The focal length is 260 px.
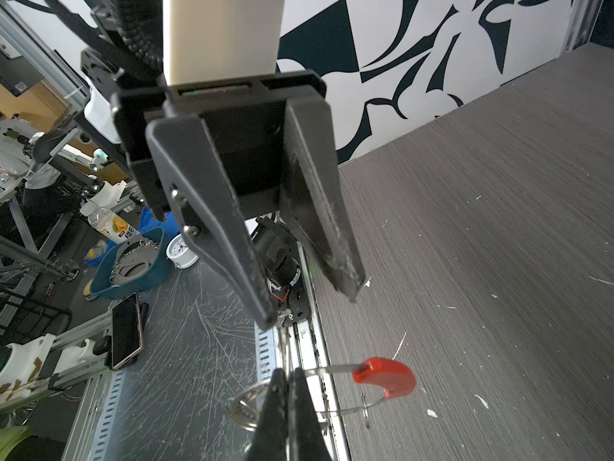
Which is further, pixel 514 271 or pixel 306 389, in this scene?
pixel 514 271

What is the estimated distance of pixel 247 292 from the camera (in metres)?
0.087

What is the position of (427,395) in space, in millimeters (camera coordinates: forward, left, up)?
(352, -158, -204)

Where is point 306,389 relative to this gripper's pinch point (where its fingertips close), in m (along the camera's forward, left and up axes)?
(-0.013, -0.008, 0.005)

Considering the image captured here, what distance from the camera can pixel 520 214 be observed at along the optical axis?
446 millimetres

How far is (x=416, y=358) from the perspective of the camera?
380 millimetres

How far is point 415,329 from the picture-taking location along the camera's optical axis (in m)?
0.402

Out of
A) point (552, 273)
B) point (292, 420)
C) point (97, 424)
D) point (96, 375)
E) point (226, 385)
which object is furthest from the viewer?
point (96, 375)

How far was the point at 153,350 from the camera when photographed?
55.2 centimetres

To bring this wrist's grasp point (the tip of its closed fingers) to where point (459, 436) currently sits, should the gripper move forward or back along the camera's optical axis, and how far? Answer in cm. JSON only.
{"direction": "forward", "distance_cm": 22.7}

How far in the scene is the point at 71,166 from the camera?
3.157ft

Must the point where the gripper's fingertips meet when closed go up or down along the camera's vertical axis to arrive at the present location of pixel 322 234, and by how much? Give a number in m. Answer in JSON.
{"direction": "up", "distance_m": 0.050}

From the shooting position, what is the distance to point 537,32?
0.636m

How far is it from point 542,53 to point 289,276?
78.2 centimetres

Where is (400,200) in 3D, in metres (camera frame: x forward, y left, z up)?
(0.549, -0.188, 0.056)

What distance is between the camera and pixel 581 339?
33.6 cm

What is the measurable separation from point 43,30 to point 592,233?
37.04 inches

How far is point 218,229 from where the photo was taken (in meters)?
0.088

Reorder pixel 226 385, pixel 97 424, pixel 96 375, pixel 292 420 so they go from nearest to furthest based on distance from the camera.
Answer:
pixel 292 420
pixel 226 385
pixel 97 424
pixel 96 375

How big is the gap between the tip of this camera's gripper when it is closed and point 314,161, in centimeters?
8.0

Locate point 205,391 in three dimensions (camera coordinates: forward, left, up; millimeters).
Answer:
(457, 188, -277)

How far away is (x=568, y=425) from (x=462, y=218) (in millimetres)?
281

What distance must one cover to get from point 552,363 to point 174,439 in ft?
1.852

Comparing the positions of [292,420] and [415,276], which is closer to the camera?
[292,420]

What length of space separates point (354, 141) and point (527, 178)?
38.2cm

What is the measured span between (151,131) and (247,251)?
56 mm
